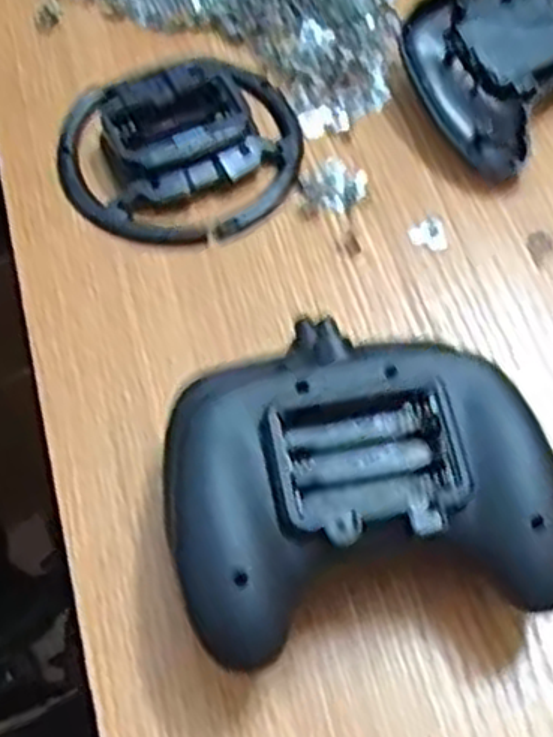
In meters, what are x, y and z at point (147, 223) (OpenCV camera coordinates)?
(-0.054, -0.060, 0.427)

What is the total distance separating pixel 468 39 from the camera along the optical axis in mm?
456

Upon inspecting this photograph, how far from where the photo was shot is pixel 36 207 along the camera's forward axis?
0.42 meters

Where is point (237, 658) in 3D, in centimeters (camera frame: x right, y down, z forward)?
(-1.1, 8.4, 30.3)

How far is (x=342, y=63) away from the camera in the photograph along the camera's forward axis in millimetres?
465

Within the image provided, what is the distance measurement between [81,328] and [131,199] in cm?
6.1

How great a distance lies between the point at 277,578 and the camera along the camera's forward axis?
1.003ft

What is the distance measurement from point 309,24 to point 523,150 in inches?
4.59

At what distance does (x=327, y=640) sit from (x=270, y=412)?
0.08 meters

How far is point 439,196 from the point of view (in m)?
0.43

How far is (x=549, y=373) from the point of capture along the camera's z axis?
0.39m

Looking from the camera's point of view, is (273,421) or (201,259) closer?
(273,421)

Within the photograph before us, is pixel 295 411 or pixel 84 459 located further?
pixel 84 459

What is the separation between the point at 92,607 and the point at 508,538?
0.457 feet

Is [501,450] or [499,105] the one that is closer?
[501,450]

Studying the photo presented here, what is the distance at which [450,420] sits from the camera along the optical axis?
0.32 metres

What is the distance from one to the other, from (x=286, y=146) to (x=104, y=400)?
5.52 inches

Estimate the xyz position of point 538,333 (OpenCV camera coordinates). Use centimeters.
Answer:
(10.2, -1.4, 40.2)

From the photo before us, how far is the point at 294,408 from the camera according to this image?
1.060ft

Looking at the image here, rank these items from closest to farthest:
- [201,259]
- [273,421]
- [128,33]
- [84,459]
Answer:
[273,421], [84,459], [201,259], [128,33]

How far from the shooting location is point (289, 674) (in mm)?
337

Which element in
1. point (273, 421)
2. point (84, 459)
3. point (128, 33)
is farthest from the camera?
point (128, 33)

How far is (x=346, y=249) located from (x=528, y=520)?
0.501ft
